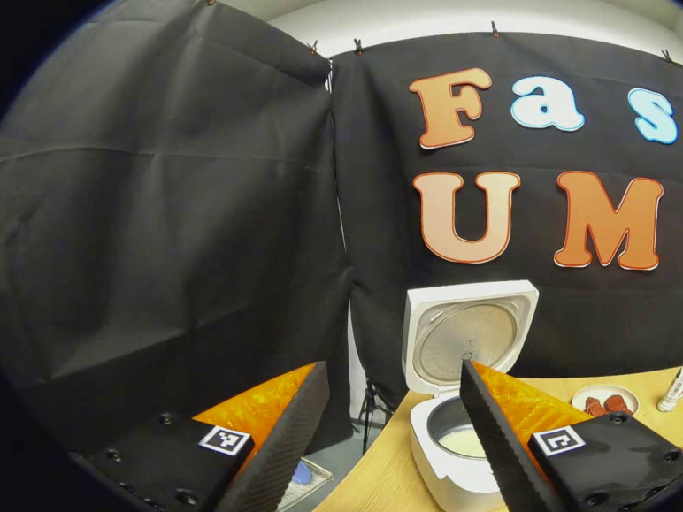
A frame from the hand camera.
1. Camera-to-point x=239, y=187 range?
A) 44.7 cm
B) 64.3 cm
B
2. I'm wondering how far point x=239, y=187 is from the rice cooker at x=450, y=452.
A) 75.0 cm
B) 108.5 cm
A
3. Need to know if point x=449, y=72 is further from the camera than the rice cooker at x=450, y=452.
A) No
B) Yes
B
4. What's the distance to point x=602, y=111 from the camera position?
A) 102.4 cm
B) 47.0 cm
C) 223.1 cm
D) 486.0 cm
B
5. Is point x=378, y=190 at less than 56 cm from the camera?
A) No
B) Yes
A
6. Would you say point x=288, y=363 sits under 34 cm away from the camera?
A) Yes
B) No
B
7. How far away from the viewer does point x=202, y=249 sit?
A) 55.4 cm
B) 34.5 cm
A
